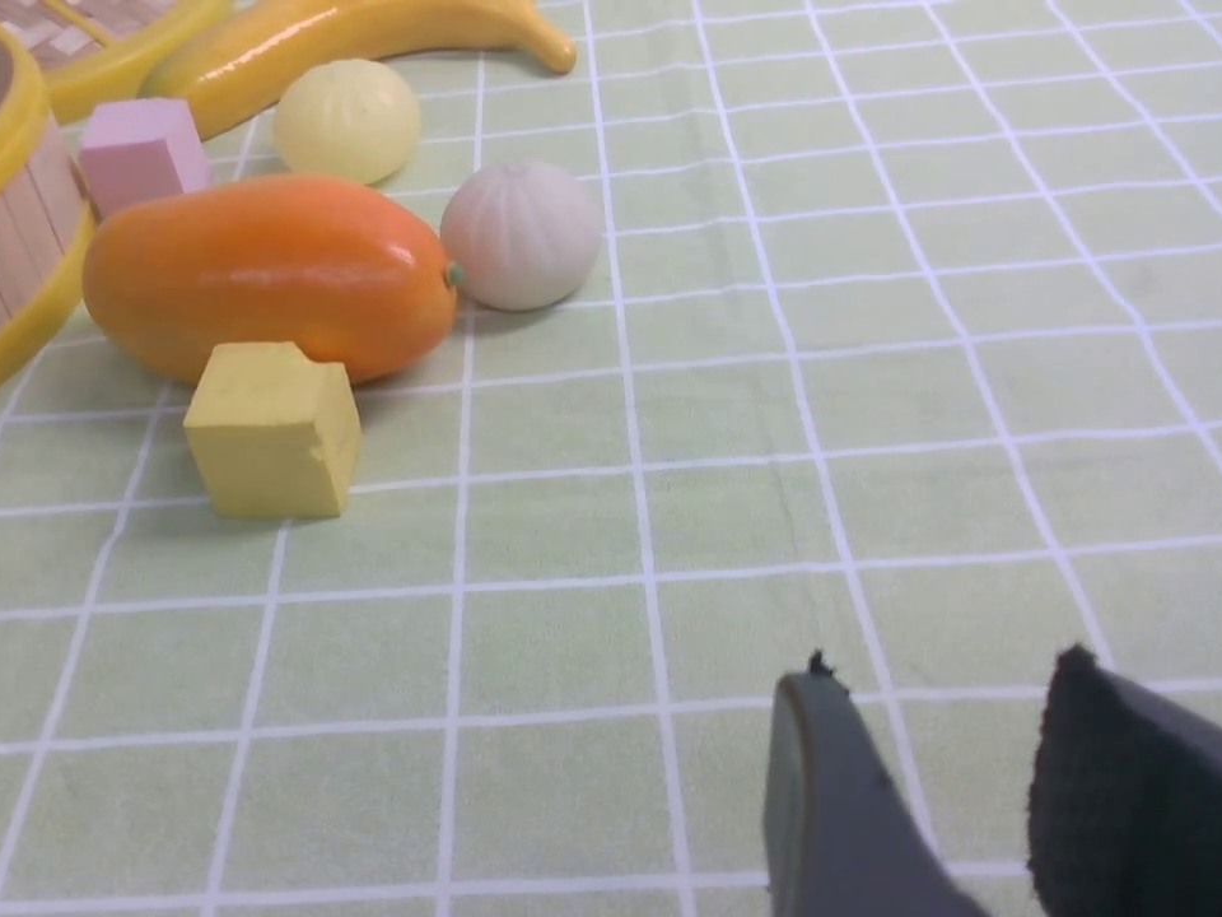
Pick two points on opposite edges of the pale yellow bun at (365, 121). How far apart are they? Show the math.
Physical size ≈ 5.4 cm
Edge pixels: (276, 106), (420, 131)
Size in the image = sqrt((420 - 276)^2 + (131 - 106)^2) = 146 px
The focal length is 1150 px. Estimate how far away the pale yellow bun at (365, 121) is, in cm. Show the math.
Distance = focal length * physical size / size in the image = 1150 * 5.4 / 146 = 42.5 cm
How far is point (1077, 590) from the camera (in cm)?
27.0
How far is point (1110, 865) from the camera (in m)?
0.095
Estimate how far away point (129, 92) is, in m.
0.501
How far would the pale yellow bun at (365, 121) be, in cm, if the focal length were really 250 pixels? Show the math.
Distance = focal length * physical size / size in the image = 250 * 5.4 / 146 = 9.2 cm
